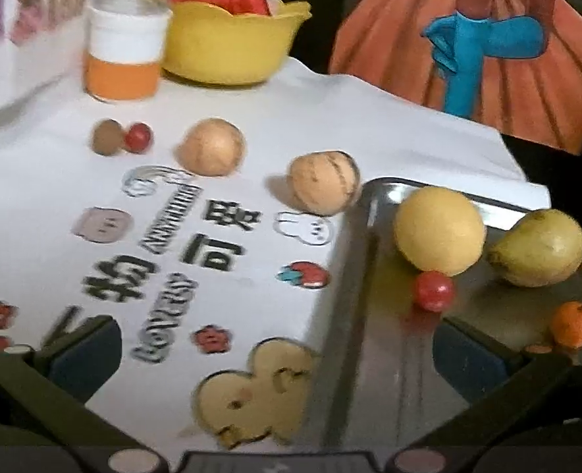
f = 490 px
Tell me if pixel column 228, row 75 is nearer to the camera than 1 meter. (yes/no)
yes

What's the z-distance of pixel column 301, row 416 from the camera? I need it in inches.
Roughly 7.4 inches from the viewpoint.

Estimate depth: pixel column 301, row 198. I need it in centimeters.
Looks like 33.6 centimeters.

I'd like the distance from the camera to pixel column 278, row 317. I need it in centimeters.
It's about 25.2 centimeters away.

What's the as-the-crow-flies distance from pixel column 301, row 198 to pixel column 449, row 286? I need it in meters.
About 0.120 meters, straight-line.

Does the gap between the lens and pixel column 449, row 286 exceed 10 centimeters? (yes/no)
yes

